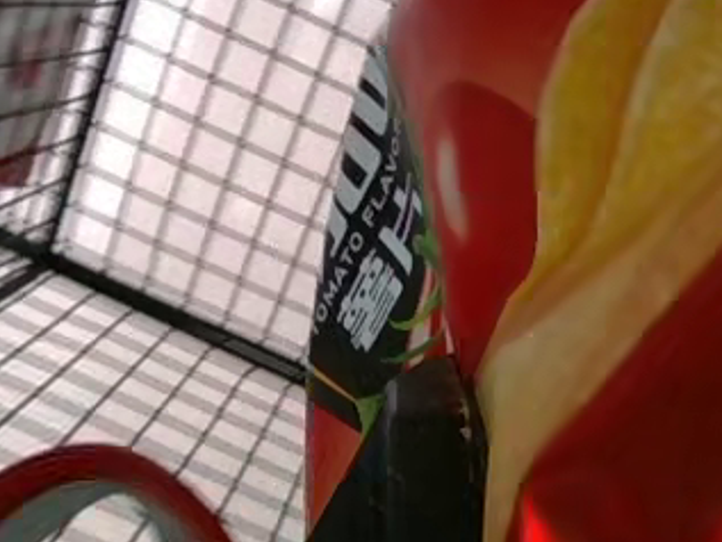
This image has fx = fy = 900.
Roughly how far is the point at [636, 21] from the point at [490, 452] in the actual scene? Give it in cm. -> 3.8 cm
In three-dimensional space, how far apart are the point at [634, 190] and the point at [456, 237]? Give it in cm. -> 2.5 cm
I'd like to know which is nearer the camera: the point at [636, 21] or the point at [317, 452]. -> the point at [636, 21]
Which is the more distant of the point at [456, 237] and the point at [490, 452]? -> the point at [456, 237]
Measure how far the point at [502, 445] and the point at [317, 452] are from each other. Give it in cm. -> 6.2 cm
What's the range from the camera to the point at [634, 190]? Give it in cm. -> 7.0 cm
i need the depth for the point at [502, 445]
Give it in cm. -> 6.9 cm
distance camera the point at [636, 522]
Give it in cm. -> 6.0 cm
